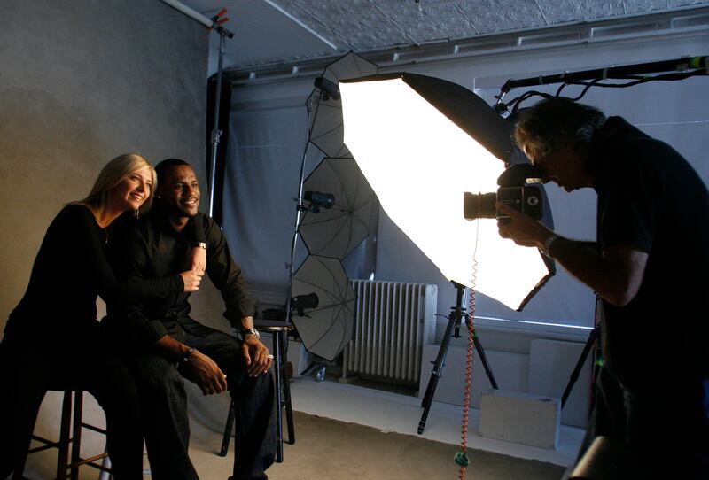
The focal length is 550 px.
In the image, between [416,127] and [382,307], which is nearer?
[416,127]

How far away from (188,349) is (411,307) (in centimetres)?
221

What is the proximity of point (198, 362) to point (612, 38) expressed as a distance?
308 centimetres

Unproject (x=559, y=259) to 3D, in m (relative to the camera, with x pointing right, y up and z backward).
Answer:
(0.42, -0.04, -1.13)

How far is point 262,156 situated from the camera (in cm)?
480

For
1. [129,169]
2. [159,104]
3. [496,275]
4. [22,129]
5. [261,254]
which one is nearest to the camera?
[496,275]

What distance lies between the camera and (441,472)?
7.90 feet

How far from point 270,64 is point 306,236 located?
166 cm

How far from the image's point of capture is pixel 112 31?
2938 millimetres

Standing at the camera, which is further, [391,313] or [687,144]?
[391,313]

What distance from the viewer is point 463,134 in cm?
115

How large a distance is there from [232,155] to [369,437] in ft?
9.93

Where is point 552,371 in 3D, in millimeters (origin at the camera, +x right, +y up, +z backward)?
(1194, -793, -3338)

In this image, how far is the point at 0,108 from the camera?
7.80 ft

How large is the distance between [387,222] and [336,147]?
811mm

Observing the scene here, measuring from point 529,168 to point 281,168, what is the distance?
3723mm

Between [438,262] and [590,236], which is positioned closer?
[438,262]

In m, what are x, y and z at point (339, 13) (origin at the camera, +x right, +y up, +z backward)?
(-0.09, 1.43, -3.51)

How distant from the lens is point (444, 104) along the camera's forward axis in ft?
3.43

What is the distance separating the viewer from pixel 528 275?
138cm

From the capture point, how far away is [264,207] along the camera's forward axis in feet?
15.6

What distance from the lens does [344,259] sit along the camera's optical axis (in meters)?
4.17

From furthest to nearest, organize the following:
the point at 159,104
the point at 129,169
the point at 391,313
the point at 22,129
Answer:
the point at 391,313, the point at 159,104, the point at 22,129, the point at 129,169
